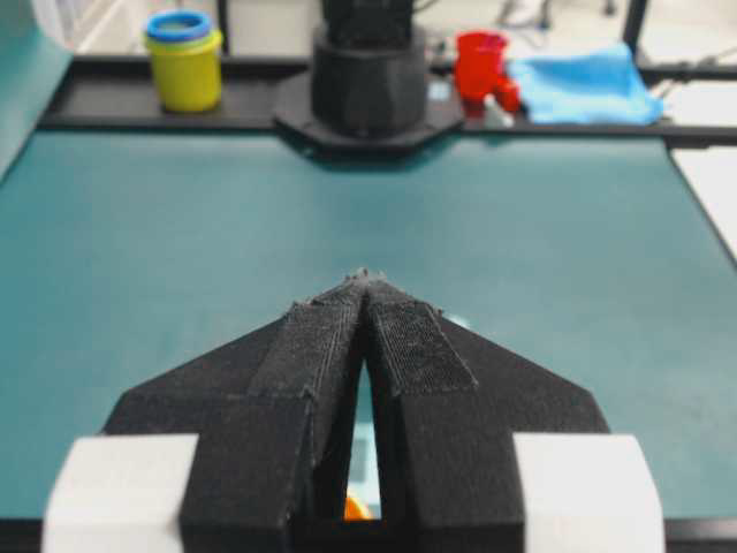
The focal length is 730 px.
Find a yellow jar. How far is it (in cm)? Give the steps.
Pixel: (185, 60)
Edges: (151, 60), (220, 60)
Size in the image = 220 − 151 = 69 px
Actual size ≈ 8.8 cm
Distance from the camera = focal length × actual size / size in the image = 730 × 8.8 / 69 = 93.1 cm
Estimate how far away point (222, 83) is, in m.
1.062
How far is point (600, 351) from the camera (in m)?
0.538
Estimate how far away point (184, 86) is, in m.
0.943
